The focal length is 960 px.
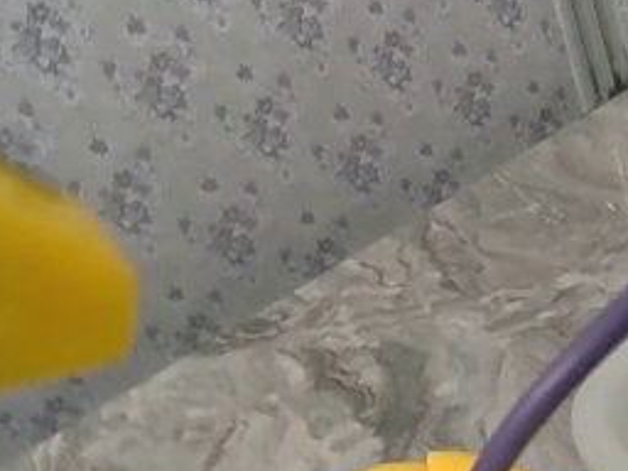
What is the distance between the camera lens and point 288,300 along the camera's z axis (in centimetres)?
68.9

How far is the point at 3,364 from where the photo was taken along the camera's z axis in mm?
163

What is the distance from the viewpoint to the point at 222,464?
56.8 cm

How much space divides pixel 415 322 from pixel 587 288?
110mm

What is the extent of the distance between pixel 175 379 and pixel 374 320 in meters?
0.139

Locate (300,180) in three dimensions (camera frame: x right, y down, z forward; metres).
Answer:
(-0.009, -0.044, 0.750)

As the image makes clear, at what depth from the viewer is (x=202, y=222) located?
0.728m

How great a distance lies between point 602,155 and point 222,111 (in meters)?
0.282

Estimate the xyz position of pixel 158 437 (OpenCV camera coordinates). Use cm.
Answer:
(-9.3, 12.2, 61.4)

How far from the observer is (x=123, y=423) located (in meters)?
0.642

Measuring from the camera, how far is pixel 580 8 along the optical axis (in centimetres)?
79.0

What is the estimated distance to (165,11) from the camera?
2.188ft

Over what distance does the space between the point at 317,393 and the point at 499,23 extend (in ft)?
1.196

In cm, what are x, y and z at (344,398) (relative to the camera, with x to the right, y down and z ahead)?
(2.0, 9.4, 57.5)

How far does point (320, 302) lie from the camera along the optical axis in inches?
26.39

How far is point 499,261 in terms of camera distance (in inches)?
24.80
